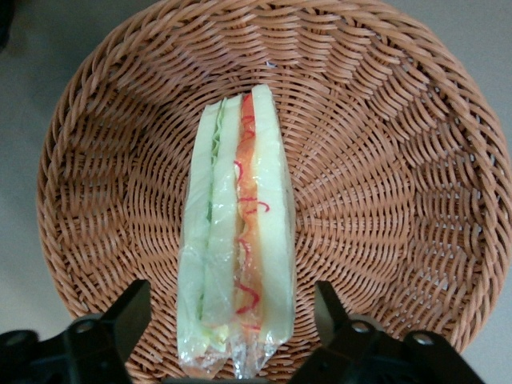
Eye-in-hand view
Input: Suppose you skip the basket weave except when it is farther from the camera than the plastic-wrapped sandwich. Do you skip the basket weave?
A: no B: yes
Output: A
Input: After a top-bottom mirror of this image, would the basket weave sit in the right or left half?
A: left B: right
Output: B
Input: Would it be accurate to say the plastic-wrapped sandwich is farther from the camera than the basket weave?
A: yes B: no
Output: B
Input: With pixel x growing to the right, is the x of the basket weave minus the x of the plastic-wrapped sandwich negative or positive?
A: negative B: positive
Output: B
